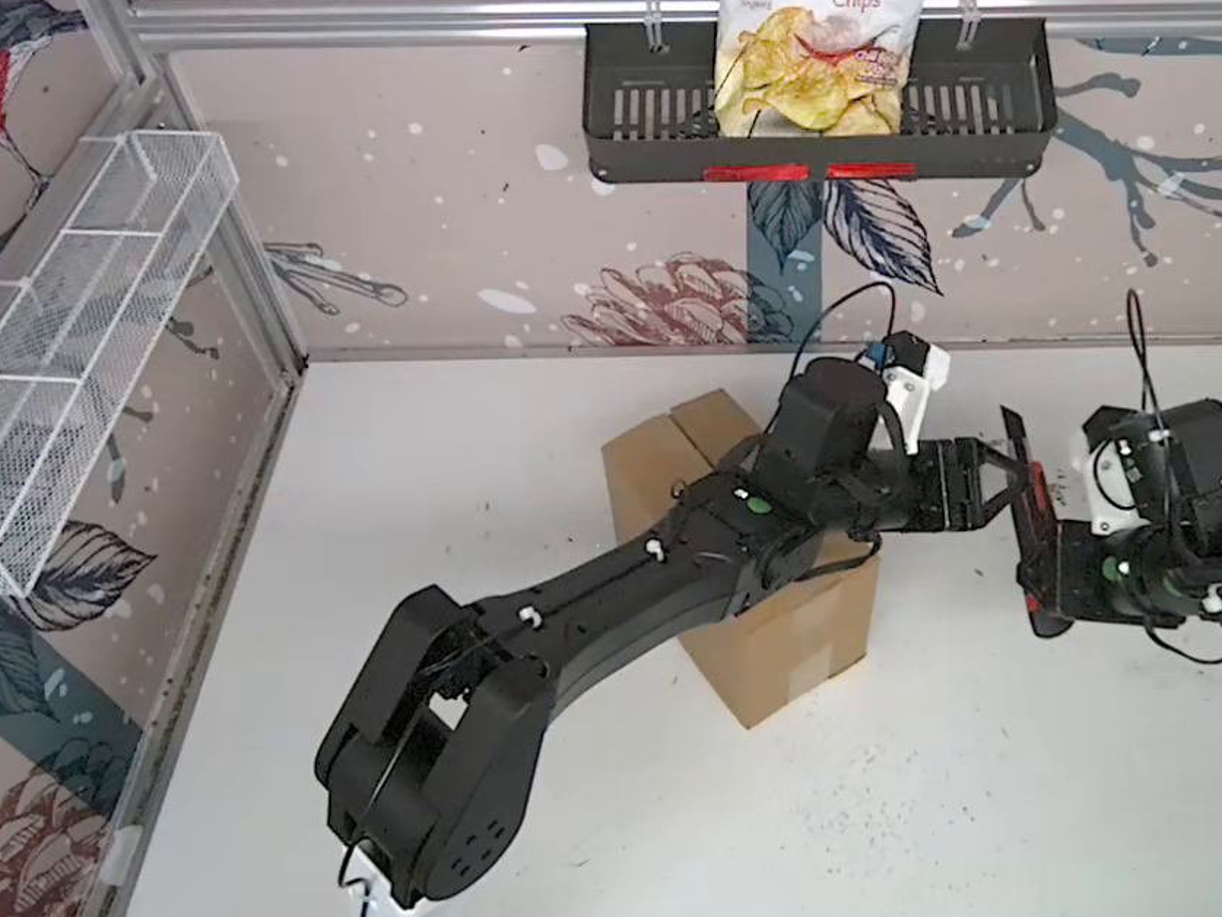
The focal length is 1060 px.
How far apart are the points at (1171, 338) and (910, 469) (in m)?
0.673
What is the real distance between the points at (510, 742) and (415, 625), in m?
0.079
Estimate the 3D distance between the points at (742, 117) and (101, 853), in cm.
84.0
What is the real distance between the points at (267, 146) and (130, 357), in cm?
36.0
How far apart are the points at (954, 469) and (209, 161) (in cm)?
67.0
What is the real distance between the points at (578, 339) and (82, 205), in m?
0.541
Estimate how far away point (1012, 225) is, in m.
1.167
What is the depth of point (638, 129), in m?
0.952
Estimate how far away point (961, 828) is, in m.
0.882
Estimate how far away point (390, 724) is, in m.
0.514
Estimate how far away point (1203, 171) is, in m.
1.105
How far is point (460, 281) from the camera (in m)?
1.218
